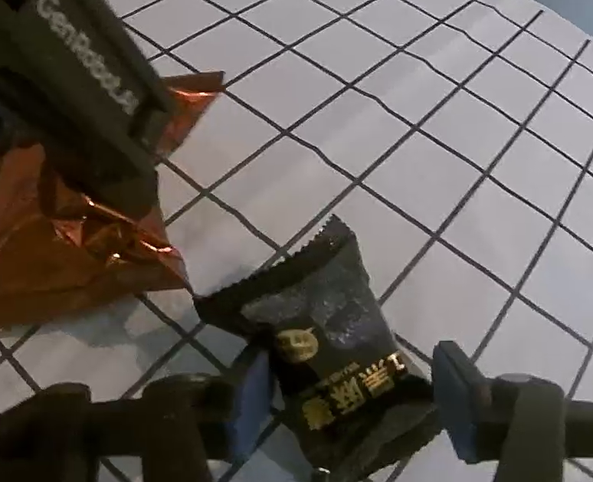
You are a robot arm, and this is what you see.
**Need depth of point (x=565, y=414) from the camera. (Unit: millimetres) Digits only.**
82

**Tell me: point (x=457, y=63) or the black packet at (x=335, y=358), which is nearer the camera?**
black packet at (x=335, y=358)

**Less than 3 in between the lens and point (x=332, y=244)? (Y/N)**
N

